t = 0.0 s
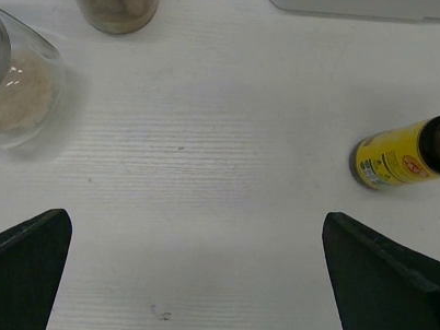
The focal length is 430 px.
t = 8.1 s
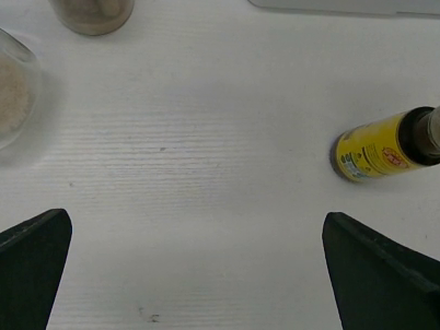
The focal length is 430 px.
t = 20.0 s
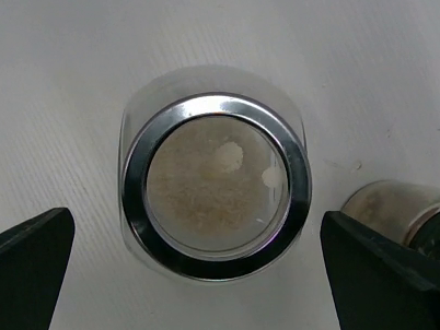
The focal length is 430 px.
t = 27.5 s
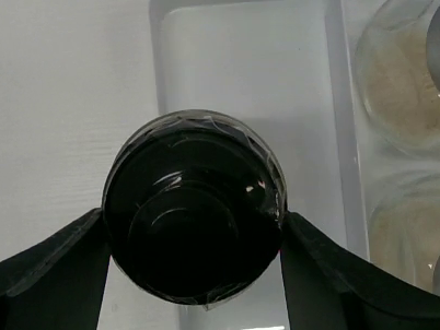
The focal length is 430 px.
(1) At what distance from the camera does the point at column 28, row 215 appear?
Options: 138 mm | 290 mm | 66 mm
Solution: 290 mm
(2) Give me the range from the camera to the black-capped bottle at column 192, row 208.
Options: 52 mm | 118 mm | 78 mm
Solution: 118 mm
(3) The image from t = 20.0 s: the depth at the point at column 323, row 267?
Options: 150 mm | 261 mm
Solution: 261 mm
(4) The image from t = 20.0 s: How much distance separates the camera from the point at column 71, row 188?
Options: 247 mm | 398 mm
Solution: 247 mm
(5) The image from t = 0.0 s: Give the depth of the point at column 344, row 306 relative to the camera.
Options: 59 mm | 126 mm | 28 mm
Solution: 126 mm
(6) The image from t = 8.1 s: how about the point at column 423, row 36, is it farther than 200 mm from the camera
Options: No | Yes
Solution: Yes
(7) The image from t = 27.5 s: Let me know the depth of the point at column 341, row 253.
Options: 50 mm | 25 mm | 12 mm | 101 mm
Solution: 101 mm
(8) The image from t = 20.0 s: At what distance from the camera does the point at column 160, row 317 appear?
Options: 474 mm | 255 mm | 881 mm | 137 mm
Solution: 255 mm
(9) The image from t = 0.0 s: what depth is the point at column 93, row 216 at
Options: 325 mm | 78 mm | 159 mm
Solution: 325 mm
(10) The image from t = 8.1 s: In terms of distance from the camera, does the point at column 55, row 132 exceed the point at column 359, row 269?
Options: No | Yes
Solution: Yes
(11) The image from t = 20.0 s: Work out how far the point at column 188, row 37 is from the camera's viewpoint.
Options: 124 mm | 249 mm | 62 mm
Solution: 249 mm
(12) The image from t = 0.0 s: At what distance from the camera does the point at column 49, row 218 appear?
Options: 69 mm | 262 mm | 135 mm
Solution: 135 mm
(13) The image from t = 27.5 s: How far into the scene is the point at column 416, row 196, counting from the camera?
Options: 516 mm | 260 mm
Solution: 260 mm
